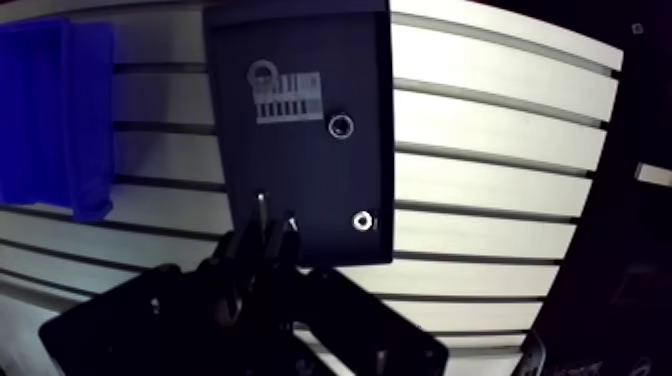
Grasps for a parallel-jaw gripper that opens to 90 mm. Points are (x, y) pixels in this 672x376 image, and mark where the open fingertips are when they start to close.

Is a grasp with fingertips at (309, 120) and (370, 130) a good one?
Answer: Yes

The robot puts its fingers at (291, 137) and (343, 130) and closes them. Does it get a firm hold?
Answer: No

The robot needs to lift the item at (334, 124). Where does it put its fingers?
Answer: [[315, 127], [367, 118]]

